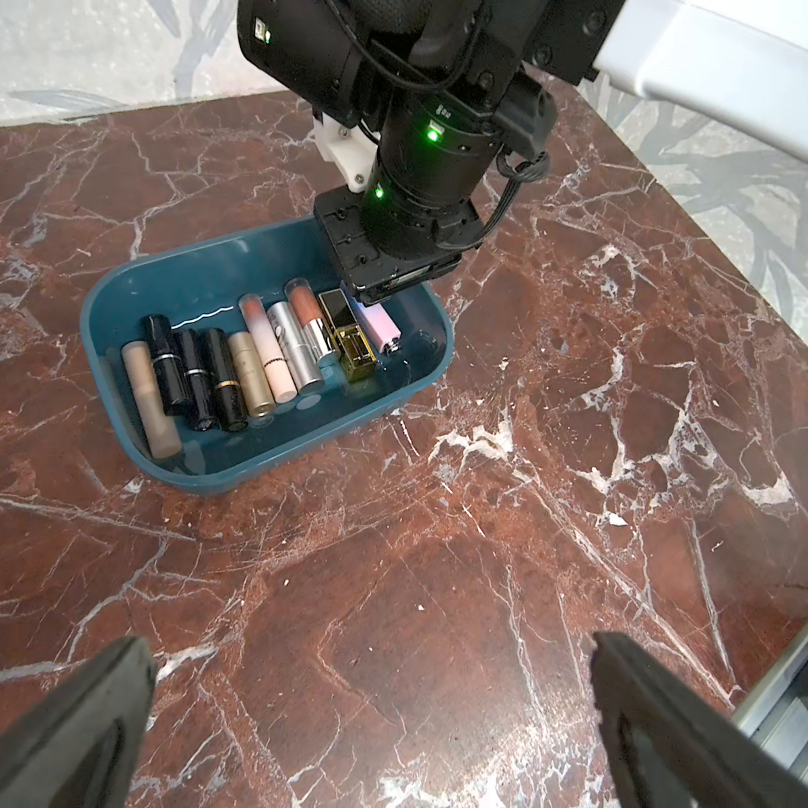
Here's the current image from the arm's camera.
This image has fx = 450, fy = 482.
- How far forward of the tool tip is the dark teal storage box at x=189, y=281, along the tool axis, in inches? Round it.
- roughly 11 in
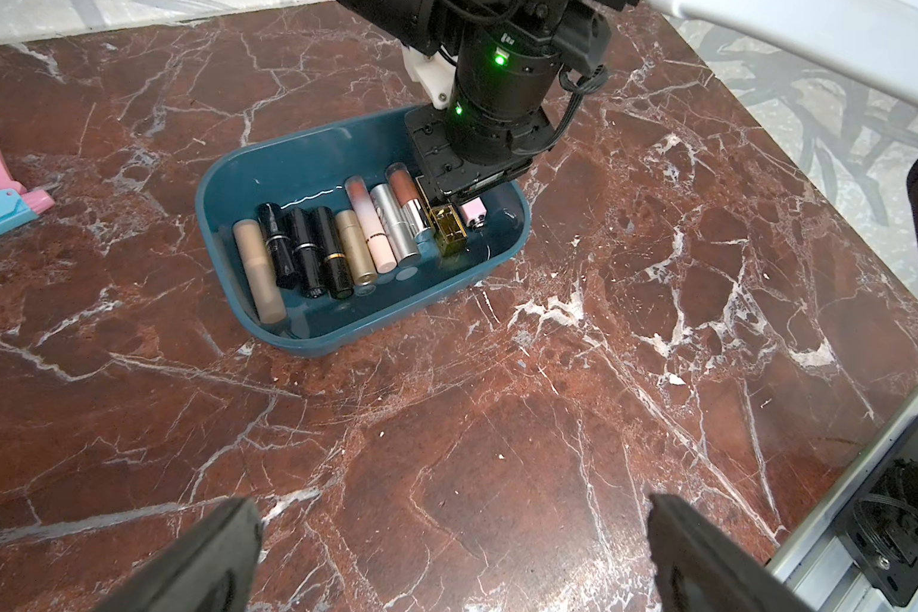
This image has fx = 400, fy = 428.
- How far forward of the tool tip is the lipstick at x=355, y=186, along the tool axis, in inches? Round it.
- roughly 12 in
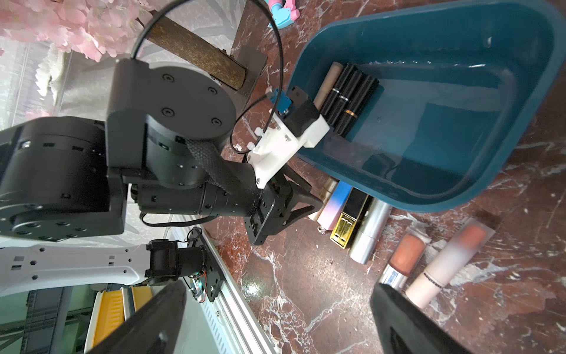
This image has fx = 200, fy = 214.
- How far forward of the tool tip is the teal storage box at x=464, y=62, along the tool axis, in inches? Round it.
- roughly 7 in
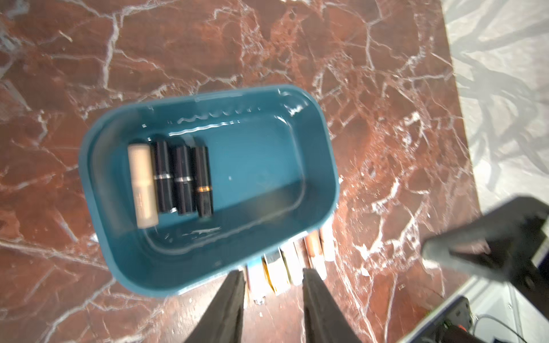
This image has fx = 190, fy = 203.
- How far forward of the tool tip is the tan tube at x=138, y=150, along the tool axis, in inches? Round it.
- roughly 5 in
